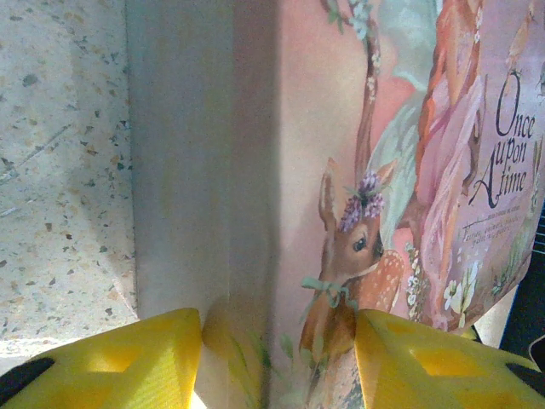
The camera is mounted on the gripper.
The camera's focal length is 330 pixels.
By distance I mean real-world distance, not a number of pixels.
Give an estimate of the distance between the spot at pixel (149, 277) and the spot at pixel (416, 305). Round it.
4 inches

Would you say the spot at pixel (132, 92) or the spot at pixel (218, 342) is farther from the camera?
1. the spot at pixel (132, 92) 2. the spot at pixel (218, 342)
1.

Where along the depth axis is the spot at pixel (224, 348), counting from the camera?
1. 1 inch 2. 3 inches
2.

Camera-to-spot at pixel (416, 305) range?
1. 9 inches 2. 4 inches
2.

